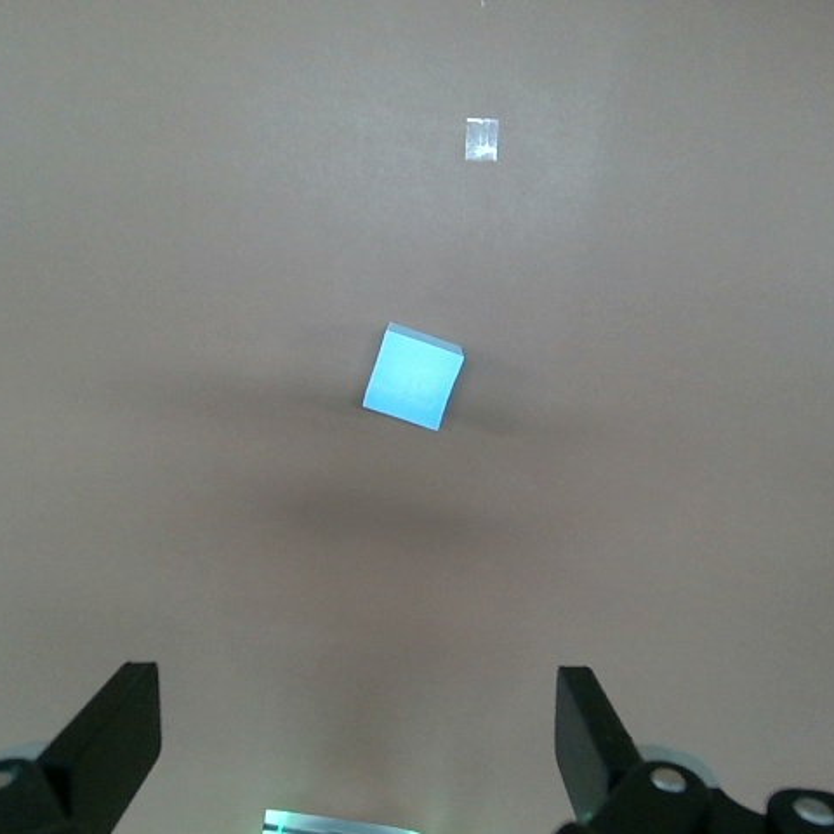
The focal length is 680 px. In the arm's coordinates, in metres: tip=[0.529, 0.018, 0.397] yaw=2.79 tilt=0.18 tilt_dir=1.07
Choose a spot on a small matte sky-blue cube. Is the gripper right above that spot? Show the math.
Small matte sky-blue cube: at (416, 372)
Going straight down, the gripper lands at: (401, 380)
Offset right in the image ≈ 0.011 m
Offset up in the image ≈ 0.005 m
Image right, in the arm's axes = (cos(yaw), sin(yaw)) = (cos(2.79), sin(2.79)) = (-0.939, 0.344)
Image up, in the arm's axes = (-sin(yaw), cos(yaw)) = (-0.344, -0.939)
Move = offset right × image right + offset up × image up = 0.011 × (-0.939, 0.344) + 0.005 × (-0.344, -0.939) = (-0.012, -0.001) m
Target = tip + move = (0.529, 0.018) + (-0.012, -0.001) = (0.517, 0.017) m
Length of the move = √((-0.012)² + (-0.001)²) = 0.012 m
Lined up (within 0.02 m)? 0.012 < 0.02, so yes
